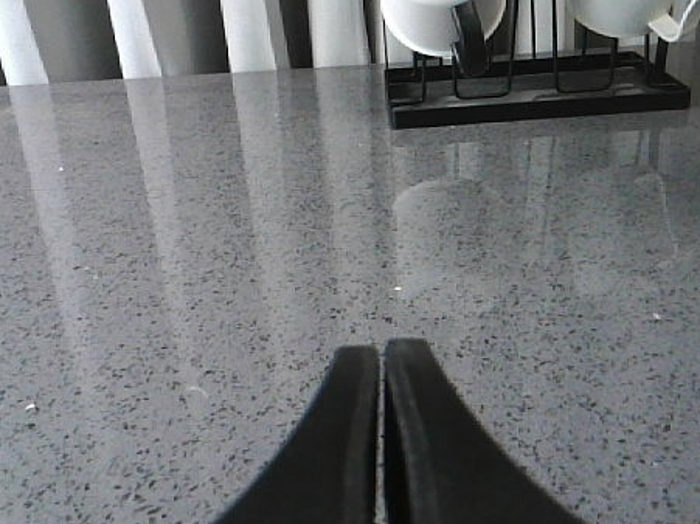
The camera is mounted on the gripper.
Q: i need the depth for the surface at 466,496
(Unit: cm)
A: The surface at 466,496 sits about 7.4 centimeters away.
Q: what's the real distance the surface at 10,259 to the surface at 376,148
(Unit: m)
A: About 0.242 meters, straight-line.
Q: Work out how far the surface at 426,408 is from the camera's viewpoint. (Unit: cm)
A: 9.2 centimeters, roughly.
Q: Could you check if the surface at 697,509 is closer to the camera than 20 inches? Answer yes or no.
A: Yes.
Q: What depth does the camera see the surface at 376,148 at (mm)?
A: 538 millimeters from the camera.
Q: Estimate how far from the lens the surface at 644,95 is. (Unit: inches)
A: About 21.7 inches.
